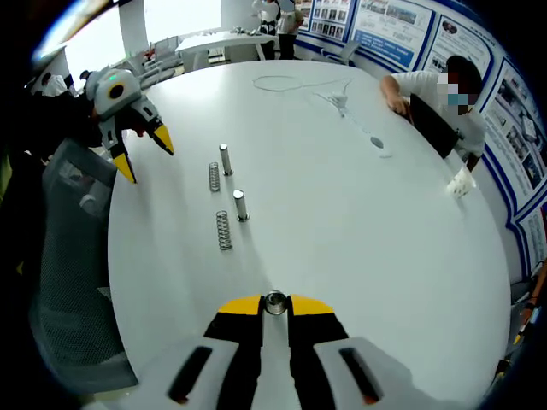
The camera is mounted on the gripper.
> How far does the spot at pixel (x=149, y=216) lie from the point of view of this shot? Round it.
Maybe 23 centimeters.
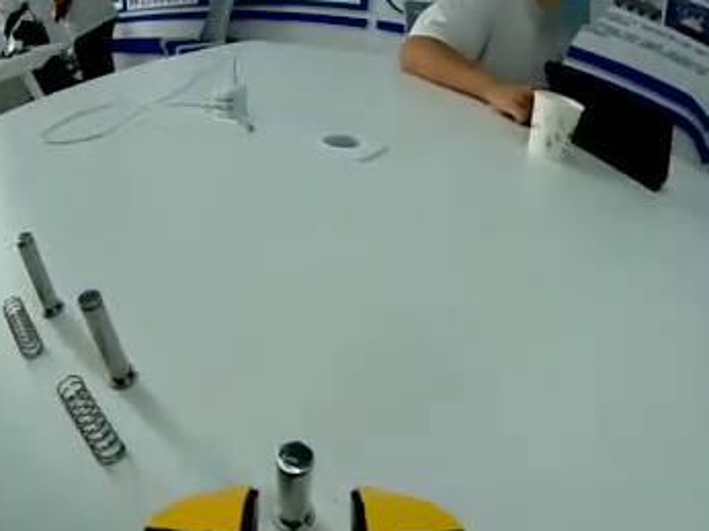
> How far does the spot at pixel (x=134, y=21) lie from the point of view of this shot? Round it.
Maybe 295 centimeters.
